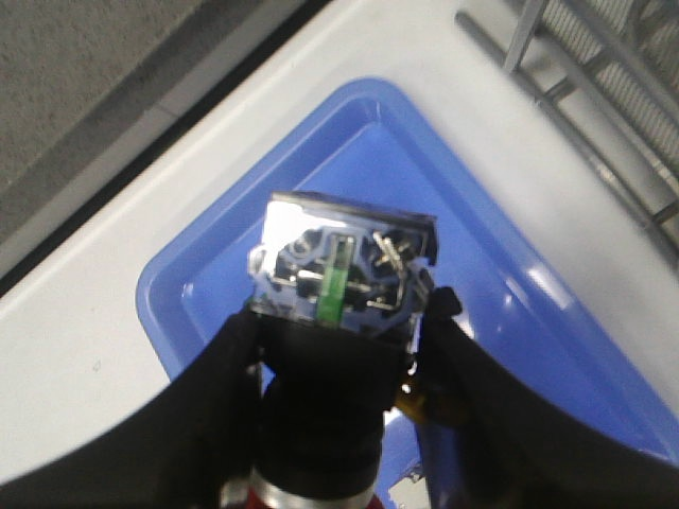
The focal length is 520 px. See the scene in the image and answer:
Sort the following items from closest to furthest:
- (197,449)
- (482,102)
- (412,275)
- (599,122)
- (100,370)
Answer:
1. (197,449)
2. (412,275)
3. (599,122)
4. (482,102)
5. (100,370)

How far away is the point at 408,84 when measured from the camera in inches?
15.21

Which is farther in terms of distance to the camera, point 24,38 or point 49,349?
point 49,349

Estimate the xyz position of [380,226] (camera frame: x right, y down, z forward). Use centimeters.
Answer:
(0.8, -0.1, 10.5)

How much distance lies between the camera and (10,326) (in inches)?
19.34

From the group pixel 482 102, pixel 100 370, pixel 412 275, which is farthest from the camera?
pixel 100 370

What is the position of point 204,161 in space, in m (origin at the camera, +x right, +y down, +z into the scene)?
(-0.113, -0.058, 0.434)

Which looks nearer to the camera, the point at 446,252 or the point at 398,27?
the point at 446,252

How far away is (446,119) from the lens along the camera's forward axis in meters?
0.374

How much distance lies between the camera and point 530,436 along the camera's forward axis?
68 mm

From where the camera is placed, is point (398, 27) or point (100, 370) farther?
point (100, 370)

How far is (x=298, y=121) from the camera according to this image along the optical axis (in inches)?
16.16

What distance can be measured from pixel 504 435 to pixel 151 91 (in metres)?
0.381

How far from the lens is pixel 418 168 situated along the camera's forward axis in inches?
14.71

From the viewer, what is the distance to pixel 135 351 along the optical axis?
1.444 feet

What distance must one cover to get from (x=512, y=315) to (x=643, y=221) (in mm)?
95

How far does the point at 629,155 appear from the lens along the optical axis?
31.8 centimetres

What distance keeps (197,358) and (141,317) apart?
0.339 metres

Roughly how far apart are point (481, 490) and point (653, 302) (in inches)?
11.64

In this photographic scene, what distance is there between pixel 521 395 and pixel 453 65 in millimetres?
336

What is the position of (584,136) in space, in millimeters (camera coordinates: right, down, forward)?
(154, -60, 332)

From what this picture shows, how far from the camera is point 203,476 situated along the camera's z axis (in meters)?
0.073

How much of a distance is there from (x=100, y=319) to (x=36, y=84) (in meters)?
0.198
